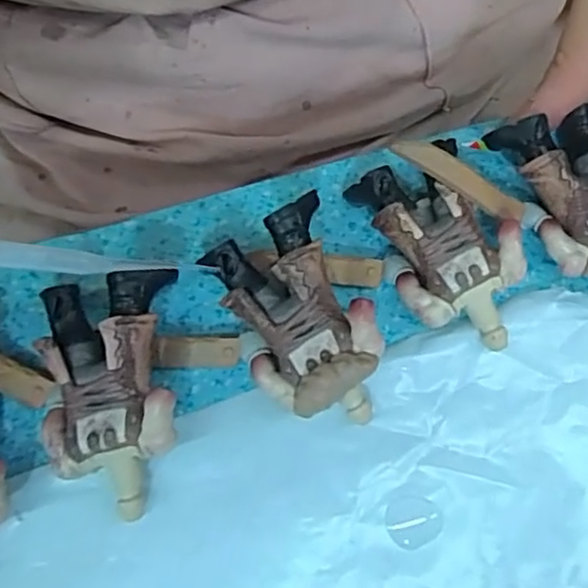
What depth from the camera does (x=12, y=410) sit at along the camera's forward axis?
0.623 ft

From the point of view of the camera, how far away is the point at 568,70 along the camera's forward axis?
181 millimetres

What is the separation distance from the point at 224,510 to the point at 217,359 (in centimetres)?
3.8

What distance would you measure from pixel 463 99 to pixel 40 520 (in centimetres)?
26.2

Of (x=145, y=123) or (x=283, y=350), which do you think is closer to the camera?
(x=283, y=350)

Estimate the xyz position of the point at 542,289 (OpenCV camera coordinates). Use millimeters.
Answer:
(74, -3, 189)

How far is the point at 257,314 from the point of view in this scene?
0.173 meters

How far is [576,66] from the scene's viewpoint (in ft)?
0.592

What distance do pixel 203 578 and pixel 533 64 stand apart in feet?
0.992

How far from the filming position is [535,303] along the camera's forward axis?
0.614ft

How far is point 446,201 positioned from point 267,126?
0.142 m

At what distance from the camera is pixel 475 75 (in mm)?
321

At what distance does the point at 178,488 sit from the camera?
0.597ft

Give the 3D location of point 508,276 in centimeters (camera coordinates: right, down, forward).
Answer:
(6.0, -0.6, 17.6)

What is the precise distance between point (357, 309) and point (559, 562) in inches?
3.29

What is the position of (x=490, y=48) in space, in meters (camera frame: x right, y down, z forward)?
(0.104, -0.130, 0.319)

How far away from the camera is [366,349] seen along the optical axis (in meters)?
0.170

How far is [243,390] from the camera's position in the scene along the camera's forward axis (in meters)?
0.189

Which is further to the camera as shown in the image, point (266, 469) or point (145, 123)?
point (145, 123)

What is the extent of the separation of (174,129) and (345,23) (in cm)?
9.3
